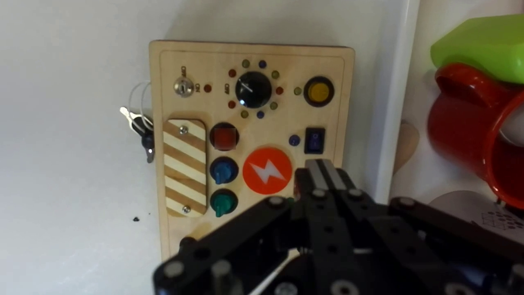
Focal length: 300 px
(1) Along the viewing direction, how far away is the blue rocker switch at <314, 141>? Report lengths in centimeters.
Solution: 23.6 centimeters
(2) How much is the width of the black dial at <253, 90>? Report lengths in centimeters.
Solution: 2.6 centimeters
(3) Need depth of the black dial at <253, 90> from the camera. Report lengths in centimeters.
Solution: 21.5 centimeters
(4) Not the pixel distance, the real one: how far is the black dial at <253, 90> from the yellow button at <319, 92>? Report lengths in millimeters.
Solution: 50 millimeters
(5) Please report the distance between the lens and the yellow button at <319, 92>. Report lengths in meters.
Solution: 0.225 meters
